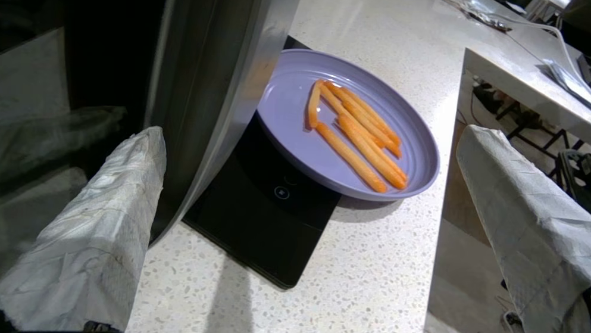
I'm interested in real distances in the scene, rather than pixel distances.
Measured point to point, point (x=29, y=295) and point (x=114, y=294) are 1.6 cm apart.
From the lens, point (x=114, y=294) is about 7.7 cm away.
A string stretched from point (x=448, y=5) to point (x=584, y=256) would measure 96.5 cm.
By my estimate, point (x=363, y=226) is 32.5 cm from the camera.
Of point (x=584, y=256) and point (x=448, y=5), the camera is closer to point (x=584, y=256).
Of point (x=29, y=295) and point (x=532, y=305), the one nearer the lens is point (x=29, y=295).
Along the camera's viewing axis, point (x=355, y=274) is 28.8 cm out.
